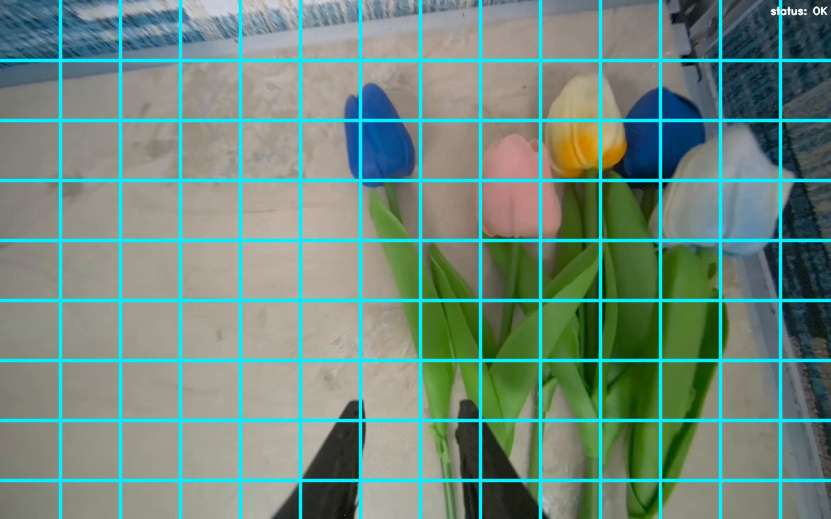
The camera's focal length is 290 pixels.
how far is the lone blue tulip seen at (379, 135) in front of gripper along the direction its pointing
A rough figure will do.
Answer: 8 cm
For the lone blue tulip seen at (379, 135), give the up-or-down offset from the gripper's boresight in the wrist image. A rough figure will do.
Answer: up by 7 cm
